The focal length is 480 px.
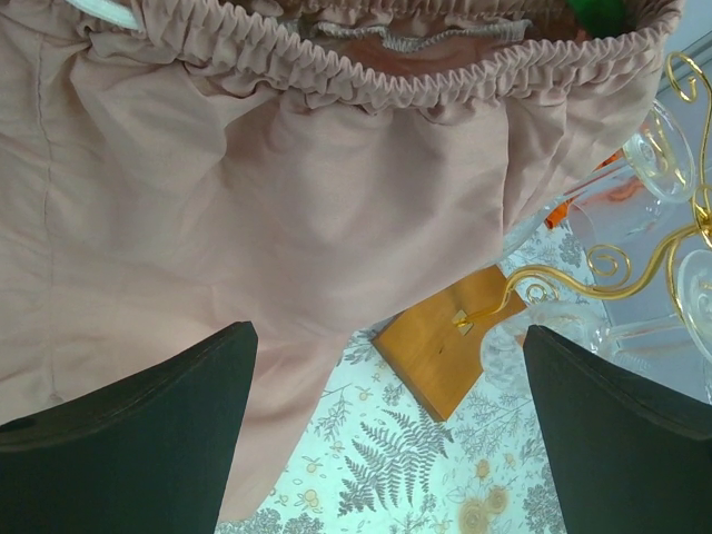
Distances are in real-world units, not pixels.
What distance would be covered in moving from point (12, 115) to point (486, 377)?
533mm

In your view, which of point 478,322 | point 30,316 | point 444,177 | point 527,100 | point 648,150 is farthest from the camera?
point 478,322

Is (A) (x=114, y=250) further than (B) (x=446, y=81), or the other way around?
(A) (x=114, y=250)

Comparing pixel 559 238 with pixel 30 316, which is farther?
pixel 559 238

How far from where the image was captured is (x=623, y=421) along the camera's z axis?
8.2 cm

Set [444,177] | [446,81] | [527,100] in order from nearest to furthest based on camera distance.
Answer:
1. [446,81]
2. [527,100]
3. [444,177]

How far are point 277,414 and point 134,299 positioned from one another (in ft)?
0.52

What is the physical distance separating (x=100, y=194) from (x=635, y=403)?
0.697 feet

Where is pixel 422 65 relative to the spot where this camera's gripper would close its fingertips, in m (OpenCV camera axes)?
(0.012, -0.091, 0.019)

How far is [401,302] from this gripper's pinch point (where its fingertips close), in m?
0.15

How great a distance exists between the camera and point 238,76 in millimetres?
148

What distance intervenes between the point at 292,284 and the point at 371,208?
0.10 metres

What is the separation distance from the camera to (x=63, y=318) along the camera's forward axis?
1.029 ft

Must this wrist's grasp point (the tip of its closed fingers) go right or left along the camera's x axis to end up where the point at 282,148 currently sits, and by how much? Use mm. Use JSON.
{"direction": "left", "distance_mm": 38}

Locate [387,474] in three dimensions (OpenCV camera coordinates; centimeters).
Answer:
(3.3, 21.3, 48.6)

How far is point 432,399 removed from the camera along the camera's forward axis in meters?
0.52

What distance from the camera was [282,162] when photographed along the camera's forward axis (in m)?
0.18

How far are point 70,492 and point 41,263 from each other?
9.88 inches

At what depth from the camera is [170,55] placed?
0.14 m

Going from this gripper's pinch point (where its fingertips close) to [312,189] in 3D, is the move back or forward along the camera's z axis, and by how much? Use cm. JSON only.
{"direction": "forward", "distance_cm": 4.0}

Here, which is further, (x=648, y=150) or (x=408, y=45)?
(x=648, y=150)

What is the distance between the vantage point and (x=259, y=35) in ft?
0.41

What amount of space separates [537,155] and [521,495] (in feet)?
1.62

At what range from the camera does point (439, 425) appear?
0.53 meters

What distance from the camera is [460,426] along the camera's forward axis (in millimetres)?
544

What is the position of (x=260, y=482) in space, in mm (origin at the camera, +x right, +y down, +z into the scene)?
(-78, 178, 400)

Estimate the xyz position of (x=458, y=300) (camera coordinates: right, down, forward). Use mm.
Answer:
(127, 41, 577)
